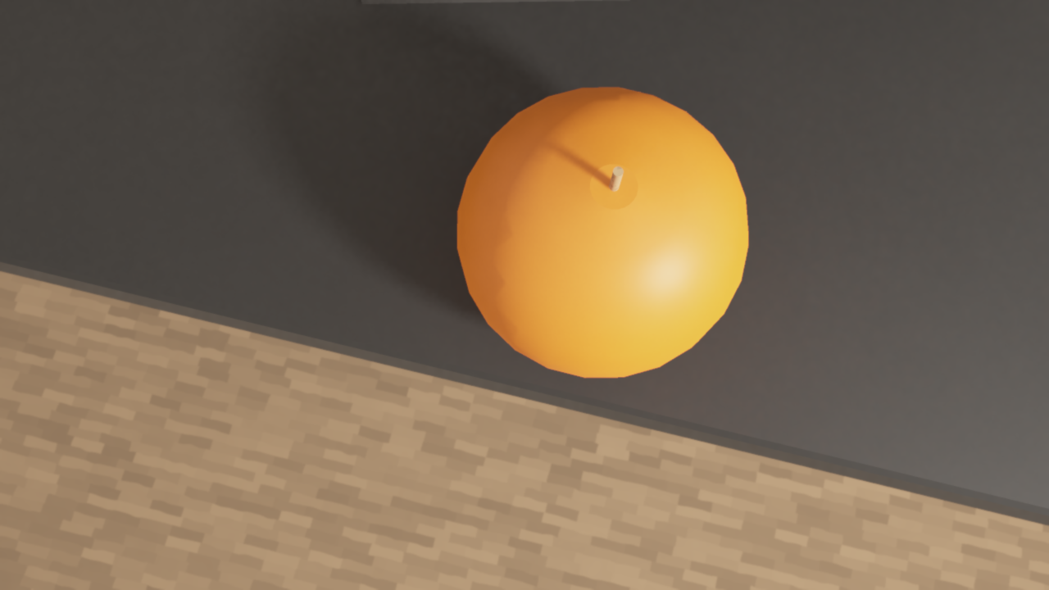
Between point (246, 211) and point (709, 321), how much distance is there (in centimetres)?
16.1

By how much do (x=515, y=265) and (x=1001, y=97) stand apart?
0.657 ft

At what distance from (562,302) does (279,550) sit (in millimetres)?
1076

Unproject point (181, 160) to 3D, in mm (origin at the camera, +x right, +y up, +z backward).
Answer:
(-119, 47, -304)

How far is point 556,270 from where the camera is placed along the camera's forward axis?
22.0 cm

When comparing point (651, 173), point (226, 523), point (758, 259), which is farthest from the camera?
point (226, 523)

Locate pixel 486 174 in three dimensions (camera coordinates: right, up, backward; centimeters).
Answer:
(-1.0, 3.2, -23.5)

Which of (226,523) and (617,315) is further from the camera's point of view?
(226,523)

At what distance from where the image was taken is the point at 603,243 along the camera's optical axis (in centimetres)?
21.8

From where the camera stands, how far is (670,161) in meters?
0.223

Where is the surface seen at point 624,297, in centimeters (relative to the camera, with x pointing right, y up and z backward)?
(2.5, -0.1, -22.0)

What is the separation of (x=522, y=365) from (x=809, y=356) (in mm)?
94

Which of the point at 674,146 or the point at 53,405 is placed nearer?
the point at 674,146

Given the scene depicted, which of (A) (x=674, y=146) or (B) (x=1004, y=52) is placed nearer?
(A) (x=674, y=146)

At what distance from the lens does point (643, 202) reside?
0.718 ft

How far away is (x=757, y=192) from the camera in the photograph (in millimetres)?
301

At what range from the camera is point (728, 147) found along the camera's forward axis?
30.5 cm

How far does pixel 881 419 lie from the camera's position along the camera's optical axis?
28.3cm

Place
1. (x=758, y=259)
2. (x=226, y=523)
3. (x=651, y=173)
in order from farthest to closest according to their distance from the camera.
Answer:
(x=226, y=523) > (x=758, y=259) > (x=651, y=173)

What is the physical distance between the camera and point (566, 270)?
220 mm

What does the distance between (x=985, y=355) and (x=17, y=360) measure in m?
1.297

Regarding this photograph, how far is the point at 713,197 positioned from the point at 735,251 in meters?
0.017

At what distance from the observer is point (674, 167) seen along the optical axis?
0.731ft
